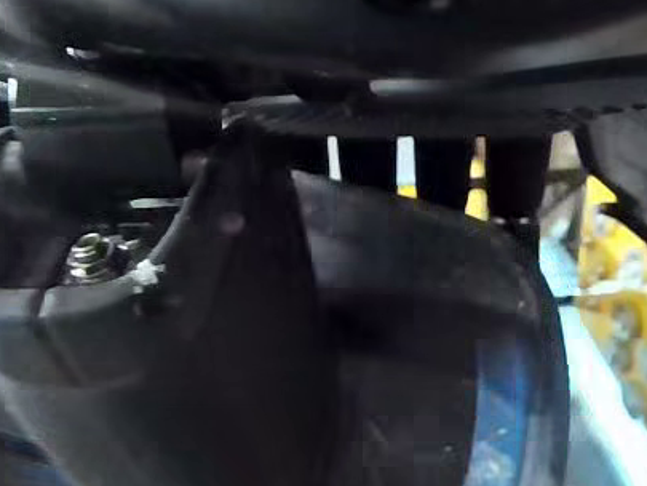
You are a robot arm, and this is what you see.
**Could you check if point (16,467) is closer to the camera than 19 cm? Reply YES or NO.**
YES.

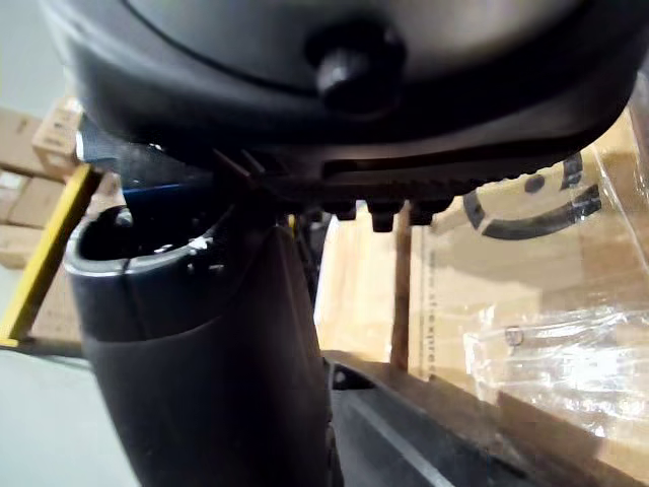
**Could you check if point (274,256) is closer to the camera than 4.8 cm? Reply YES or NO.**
NO.

